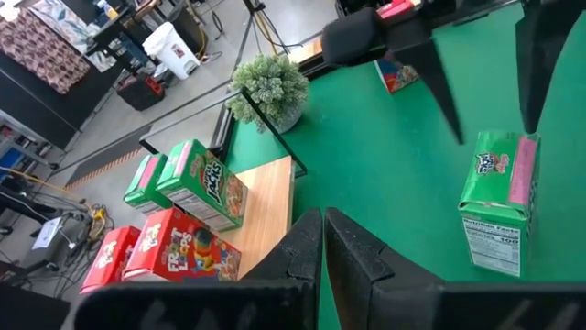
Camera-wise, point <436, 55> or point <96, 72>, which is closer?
Between point <436, 55> and point <96, 72>, the one that comes first in depth is point <436, 55>.

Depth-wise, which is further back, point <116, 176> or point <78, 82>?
Between point <116, 176> and point <78, 82>, the object deeper in the scene is point <78, 82>.

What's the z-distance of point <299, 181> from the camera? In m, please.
The range from the camera to point <299, 181> is 0.5 meters.

